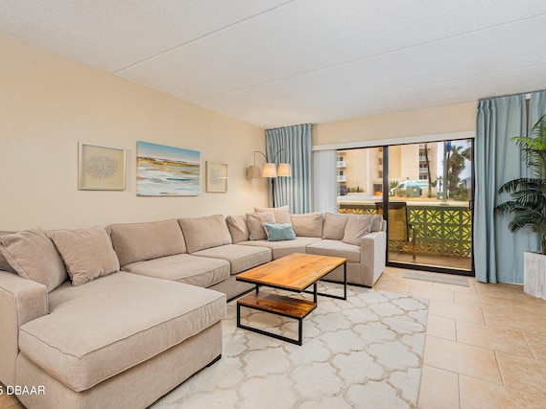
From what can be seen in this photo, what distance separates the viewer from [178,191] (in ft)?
12.3

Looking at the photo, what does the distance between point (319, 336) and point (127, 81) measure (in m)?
3.14

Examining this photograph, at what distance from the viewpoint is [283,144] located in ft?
17.3

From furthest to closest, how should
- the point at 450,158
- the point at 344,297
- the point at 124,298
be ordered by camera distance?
the point at 450,158
the point at 344,297
the point at 124,298

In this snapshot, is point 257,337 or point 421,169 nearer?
point 257,337

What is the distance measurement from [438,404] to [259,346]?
115cm

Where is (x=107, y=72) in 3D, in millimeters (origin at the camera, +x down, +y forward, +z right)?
(-1322, 2960, -1644)

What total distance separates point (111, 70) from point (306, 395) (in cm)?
323

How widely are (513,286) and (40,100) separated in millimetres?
5314

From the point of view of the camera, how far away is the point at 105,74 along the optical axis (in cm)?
295

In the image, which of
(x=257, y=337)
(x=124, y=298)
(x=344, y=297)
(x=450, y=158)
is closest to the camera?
(x=124, y=298)

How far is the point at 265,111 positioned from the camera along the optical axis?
4.33m

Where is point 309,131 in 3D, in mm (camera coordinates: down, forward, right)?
(-1234, 4996, 620)

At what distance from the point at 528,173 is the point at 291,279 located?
3270mm

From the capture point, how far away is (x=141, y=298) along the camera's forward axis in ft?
5.89

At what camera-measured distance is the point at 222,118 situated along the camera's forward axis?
4.48 meters

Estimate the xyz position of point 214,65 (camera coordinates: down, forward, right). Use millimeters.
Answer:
(-1320, 2807, -553)

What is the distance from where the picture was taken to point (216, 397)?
162cm

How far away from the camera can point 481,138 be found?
3.76 m

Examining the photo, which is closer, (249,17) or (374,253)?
(249,17)

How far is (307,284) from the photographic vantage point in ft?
7.49

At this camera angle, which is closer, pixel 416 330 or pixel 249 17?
pixel 249 17

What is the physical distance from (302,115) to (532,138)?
287cm
